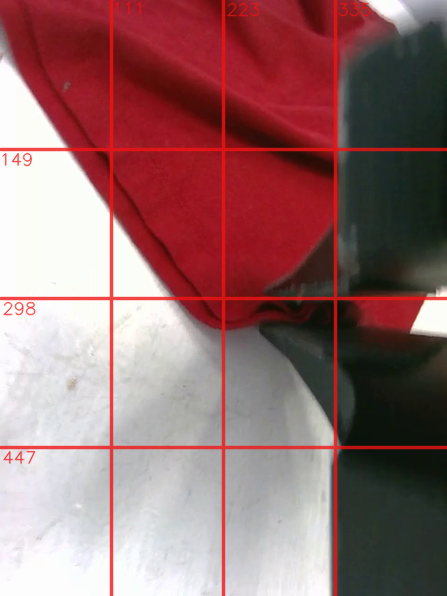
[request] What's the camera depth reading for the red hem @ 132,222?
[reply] Approx. 13.1 centimeters
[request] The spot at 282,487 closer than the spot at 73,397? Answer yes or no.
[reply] No
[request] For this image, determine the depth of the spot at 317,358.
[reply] Approx. 8.8 centimeters
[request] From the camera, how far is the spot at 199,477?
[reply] Approx. 10.8 centimeters
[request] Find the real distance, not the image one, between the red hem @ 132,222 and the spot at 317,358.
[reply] Approx. 8.2 centimeters
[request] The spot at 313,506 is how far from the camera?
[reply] Approx. 12.4 centimeters
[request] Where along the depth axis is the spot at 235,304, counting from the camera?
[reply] Approx. 14.0 centimeters
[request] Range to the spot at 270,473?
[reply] Approx. 12.0 centimeters
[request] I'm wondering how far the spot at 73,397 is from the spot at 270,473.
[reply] Approx. 6.8 centimeters
